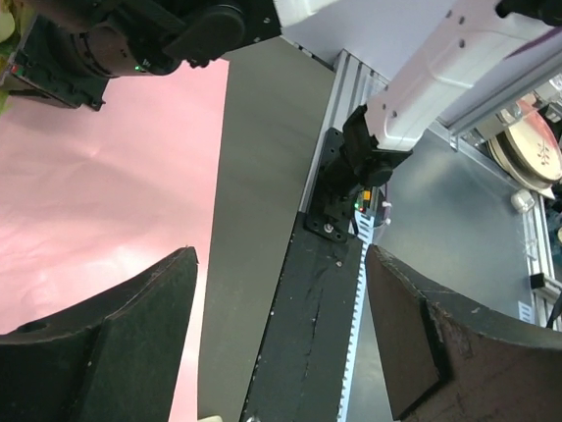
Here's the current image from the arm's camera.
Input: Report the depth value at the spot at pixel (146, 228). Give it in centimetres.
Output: 43.0cm
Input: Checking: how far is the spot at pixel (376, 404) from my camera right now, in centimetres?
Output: 48.3cm
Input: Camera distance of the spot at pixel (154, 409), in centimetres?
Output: 10.1cm
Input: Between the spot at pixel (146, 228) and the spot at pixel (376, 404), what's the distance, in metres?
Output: 0.356m
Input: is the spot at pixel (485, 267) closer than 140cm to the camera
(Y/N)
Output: Y
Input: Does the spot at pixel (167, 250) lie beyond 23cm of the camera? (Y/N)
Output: Y
